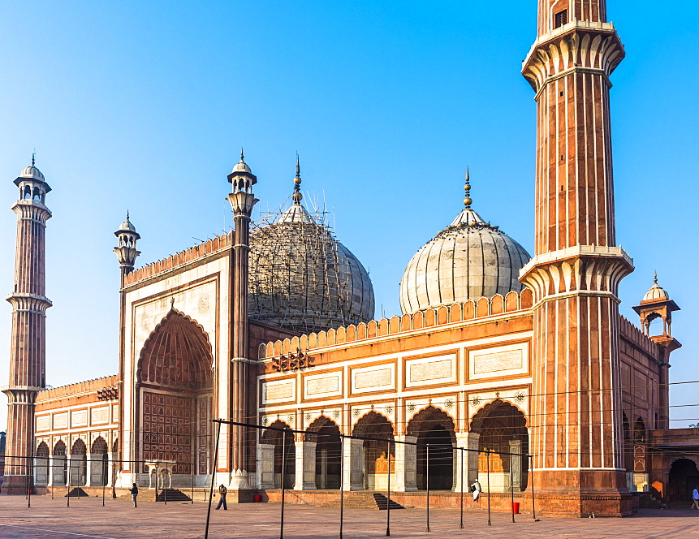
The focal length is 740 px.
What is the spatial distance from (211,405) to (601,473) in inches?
910

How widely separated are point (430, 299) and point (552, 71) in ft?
43.4

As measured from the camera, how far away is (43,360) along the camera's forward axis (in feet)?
148

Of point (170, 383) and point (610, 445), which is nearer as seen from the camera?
point (610, 445)

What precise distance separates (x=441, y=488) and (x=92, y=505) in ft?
46.9

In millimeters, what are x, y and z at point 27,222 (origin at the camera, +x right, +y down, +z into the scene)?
(-19790, -2911, 44960)

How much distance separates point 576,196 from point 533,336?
4.29 m

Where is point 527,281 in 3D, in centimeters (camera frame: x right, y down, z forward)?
(528, 35, 2206)

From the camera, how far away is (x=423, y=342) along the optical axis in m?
25.8

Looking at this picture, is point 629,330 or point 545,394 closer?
point 545,394

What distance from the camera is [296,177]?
46081 millimetres

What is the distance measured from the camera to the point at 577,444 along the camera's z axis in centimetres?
1959

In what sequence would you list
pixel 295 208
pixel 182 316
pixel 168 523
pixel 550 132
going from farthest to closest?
pixel 295 208 → pixel 182 316 → pixel 550 132 → pixel 168 523

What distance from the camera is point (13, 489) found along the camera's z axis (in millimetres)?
43124

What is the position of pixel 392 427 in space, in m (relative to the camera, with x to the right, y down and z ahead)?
(1.54, 5.67, 26.49)

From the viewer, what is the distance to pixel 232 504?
93.4 feet

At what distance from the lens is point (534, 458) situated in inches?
817

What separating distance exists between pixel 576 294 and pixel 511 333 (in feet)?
10.6

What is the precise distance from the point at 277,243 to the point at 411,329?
15.6m

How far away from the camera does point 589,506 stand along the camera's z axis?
749 inches

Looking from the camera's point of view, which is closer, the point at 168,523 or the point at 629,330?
the point at 168,523

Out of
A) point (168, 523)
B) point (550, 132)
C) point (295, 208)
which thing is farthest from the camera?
point (295, 208)

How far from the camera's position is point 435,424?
30.1 metres
